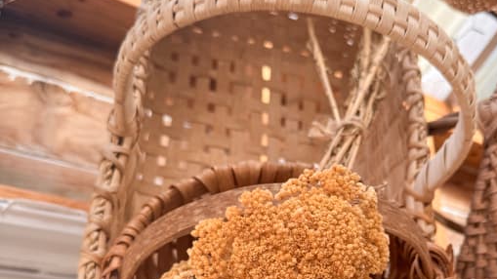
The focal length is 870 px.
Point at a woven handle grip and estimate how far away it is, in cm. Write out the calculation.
Position in the image: (314, 4)
Endpoints: (147, 10), (470, 71)
Apparent size = sqrt((470 - 147)^2 + (71 - 10)^2) = 329 px
Physical size: about 19.4 cm
Distance = focal length * physical size / apparent size = 870 * 19.4 / 329 = 51.3 cm
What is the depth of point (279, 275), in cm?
44.0
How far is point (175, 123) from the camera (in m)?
0.71
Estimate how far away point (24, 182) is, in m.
0.74
